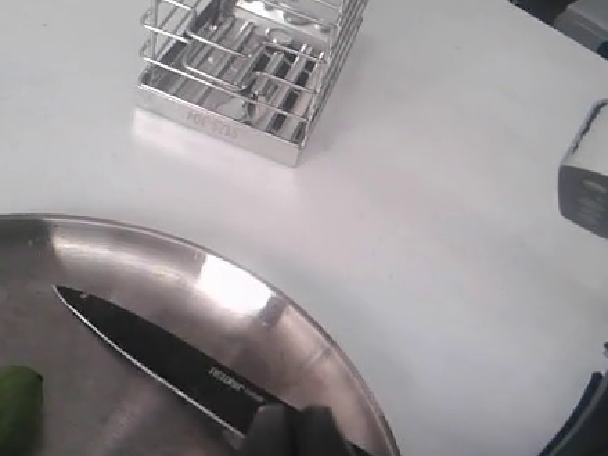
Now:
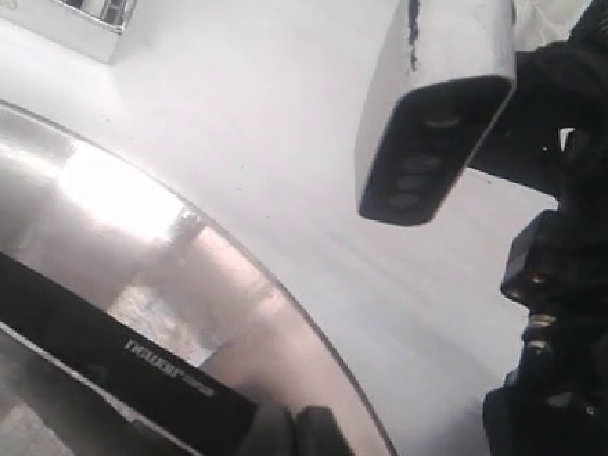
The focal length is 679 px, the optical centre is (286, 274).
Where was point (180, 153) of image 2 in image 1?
[332, 230]
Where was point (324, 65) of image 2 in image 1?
[485, 145]
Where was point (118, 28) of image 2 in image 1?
[299, 144]
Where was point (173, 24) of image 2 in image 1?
[352, 128]
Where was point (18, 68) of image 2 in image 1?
[232, 178]
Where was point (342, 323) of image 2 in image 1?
[429, 359]
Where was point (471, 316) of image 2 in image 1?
[560, 364]
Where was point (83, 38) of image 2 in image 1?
[277, 152]
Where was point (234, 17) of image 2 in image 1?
[408, 113]
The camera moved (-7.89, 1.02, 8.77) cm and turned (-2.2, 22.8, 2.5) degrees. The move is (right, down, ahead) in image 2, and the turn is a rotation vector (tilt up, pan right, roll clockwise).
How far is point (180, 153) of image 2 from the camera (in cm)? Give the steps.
In image 1: (332, 230)
Lens distortion: small
Corrected for the turn = (332, 230) rotated by (2.2, -22.8, -2.5) degrees = (50, 204)
Disparity in x = 50 − 180 = -130 px
Pixels from centre = 50 − 286 = -236 px
Depth = (focal length × move right − pixels from centre × move ahead) / disparity = (679 × (-7.89) − (-236) × 8.77) / (-130) = (-5357.31 − (-2069.72)) / (-130) = -3287.59 / (-130) = 25.3 cm
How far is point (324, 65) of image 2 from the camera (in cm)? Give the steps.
In image 1: (485, 145)
Lens distortion: small
Corrected for the turn = (485, 145) rotated by (2.2, -22.8, -2.5) degrees = (203, 120)
Disparity in x = 203 − 324 = -121 px
Pixels from centre = 203 − 286 = -83 px
Depth = (focal length × move right − pixels from centre × move ahead) / disparity = (679 × (-7.89) − (-83) × 8.77) / (-121) = (-5357.31 − (-727.91)) / (-121) = -4629.4 / (-121) = 38.3 cm
